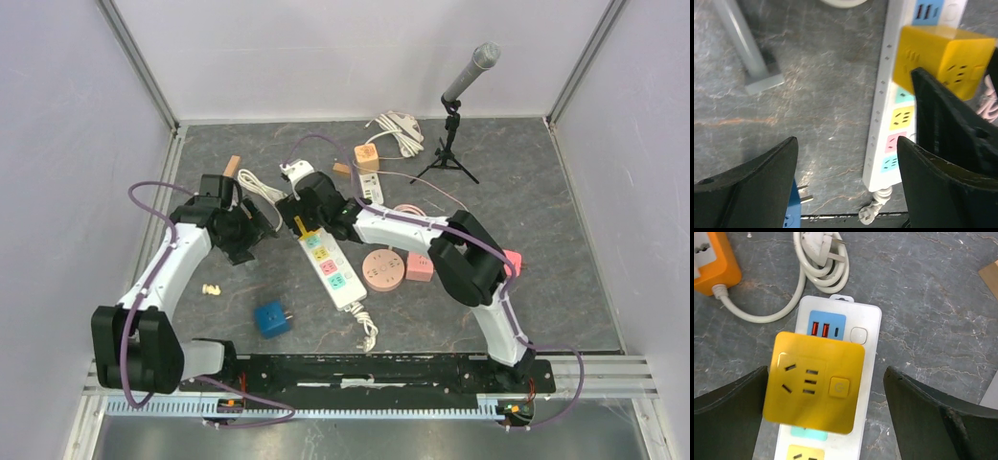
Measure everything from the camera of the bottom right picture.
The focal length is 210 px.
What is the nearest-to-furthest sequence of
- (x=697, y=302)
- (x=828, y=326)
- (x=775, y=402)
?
(x=775, y=402) < (x=828, y=326) < (x=697, y=302)

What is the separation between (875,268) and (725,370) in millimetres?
198

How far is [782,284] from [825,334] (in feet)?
0.267

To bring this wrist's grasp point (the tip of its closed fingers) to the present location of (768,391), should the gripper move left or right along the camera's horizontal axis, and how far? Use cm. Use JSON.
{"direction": "left", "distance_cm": 3.5}

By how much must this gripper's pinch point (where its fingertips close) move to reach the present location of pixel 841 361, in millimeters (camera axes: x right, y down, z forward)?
(12, -7, -17)

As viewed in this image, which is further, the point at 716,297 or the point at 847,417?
the point at 716,297

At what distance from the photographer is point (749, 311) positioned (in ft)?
0.710

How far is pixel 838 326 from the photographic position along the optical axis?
19.1 centimetres

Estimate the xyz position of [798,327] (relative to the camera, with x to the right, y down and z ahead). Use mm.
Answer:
(-45, -17, 190)

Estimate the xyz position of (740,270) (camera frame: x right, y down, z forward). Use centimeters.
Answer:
(-11.7, -8.4, 21.7)

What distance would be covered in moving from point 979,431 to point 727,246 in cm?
25.3

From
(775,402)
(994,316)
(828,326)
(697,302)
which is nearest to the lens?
(775,402)

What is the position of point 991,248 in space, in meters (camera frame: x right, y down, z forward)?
(0.157, -0.106, 0.236)

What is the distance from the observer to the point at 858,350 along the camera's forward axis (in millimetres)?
133

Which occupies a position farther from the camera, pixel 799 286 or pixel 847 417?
pixel 799 286

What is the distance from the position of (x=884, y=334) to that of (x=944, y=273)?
95mm

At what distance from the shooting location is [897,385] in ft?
0.407

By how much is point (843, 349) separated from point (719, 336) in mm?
160

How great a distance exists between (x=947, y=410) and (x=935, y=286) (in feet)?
0.617

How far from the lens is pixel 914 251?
0.230m

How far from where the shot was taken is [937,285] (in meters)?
0.230

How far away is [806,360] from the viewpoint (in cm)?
13.0

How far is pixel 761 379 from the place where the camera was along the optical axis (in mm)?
126

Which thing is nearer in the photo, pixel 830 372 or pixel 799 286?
pixel 830 372

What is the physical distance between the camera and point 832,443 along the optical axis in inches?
7.35

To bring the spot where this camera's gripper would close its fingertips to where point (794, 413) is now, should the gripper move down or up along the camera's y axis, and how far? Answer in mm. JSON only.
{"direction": "down", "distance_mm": 25}

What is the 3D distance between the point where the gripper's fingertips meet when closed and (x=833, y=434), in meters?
0.075
